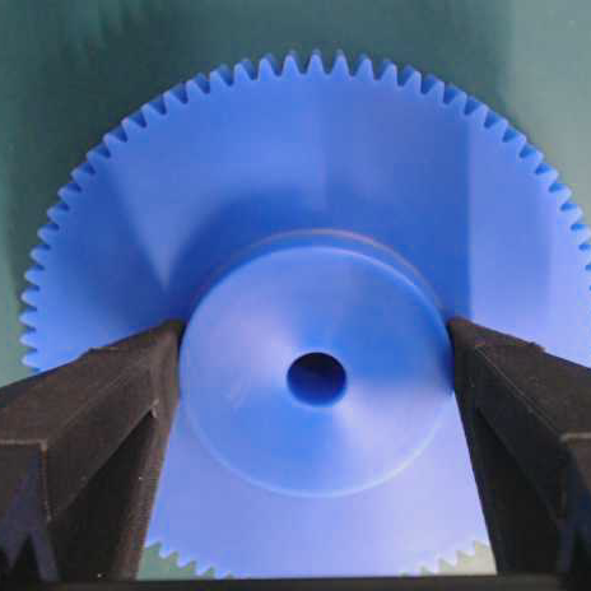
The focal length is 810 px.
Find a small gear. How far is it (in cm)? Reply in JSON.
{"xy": [315, 381], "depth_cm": 16.8}
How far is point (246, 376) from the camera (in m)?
0.16
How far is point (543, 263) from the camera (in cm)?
16.7
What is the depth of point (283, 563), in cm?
18.6
